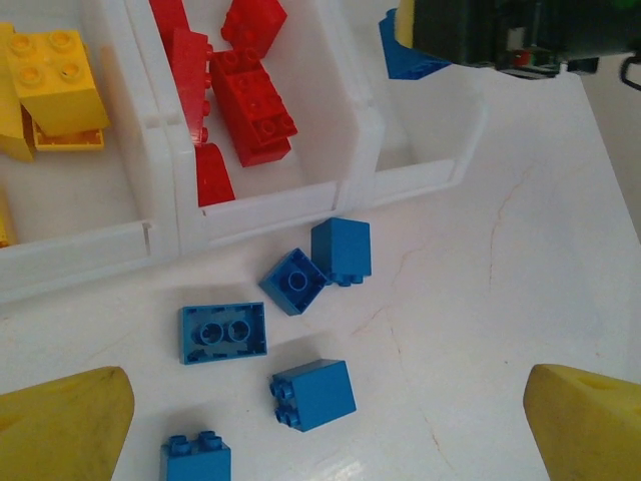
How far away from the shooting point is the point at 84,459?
7.8 centimetres

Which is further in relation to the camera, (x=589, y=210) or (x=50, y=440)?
(x=589, y=210)

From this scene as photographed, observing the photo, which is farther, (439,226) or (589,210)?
(589,210)

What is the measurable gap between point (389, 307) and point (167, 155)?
204mm

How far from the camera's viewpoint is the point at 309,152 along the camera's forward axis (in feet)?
0.94

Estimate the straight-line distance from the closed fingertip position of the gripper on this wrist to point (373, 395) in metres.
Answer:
0.21

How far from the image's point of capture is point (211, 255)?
0.843ft

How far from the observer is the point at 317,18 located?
244mm

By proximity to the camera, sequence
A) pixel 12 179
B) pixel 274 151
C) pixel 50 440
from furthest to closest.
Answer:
pixel 274 151 > pixel 12 179 > pixel 50 440

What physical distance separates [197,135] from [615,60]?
0.63 m

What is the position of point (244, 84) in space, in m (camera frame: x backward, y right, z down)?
(-0.243, -0.047, -0.096)

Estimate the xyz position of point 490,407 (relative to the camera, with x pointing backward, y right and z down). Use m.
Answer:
(-0.339, 0.147, 0.145)

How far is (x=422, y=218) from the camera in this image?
0.35 meters

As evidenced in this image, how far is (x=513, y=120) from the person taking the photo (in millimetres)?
457

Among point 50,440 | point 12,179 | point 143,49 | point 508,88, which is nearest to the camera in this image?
point 50,440

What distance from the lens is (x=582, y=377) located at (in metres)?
0.08

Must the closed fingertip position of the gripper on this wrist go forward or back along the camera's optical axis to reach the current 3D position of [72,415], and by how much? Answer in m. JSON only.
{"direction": "back", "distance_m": 0.019}

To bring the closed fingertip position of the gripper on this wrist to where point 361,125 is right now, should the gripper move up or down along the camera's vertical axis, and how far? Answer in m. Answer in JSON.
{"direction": "up", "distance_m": 0.104}

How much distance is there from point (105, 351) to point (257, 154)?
0.15 meters

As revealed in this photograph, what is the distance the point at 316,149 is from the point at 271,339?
0.441ft

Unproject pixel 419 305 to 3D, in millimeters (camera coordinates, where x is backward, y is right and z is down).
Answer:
(-328, 82, 54)

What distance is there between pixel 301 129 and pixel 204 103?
77mm

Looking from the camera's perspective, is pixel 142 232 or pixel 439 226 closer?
pixel 142 232

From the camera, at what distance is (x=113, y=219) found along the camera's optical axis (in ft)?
0.76

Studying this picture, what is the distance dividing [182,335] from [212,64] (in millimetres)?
163

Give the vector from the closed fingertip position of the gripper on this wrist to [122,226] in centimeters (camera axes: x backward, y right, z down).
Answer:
(-10.2, -10.0, -4.1)

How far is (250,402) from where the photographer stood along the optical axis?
24.7cm
